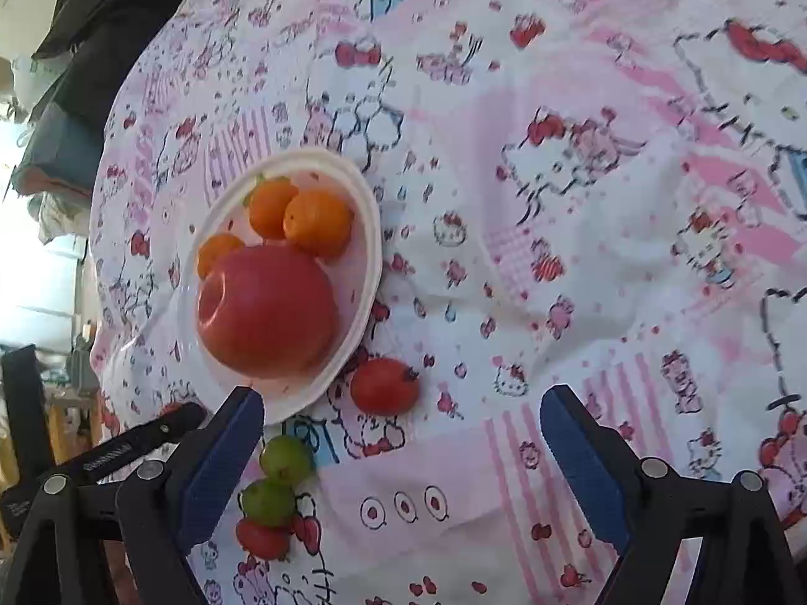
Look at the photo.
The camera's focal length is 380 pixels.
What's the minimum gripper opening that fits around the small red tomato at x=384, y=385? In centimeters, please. 3.4 cm.
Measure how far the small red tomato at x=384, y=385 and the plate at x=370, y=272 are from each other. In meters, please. 0.063 m.
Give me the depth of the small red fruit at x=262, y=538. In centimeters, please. 19.0 cm.
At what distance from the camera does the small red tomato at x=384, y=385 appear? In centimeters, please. 18.3 cm.
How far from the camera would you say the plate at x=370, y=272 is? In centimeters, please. 21.1 cm.
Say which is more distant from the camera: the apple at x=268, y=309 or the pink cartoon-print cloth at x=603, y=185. The apple.
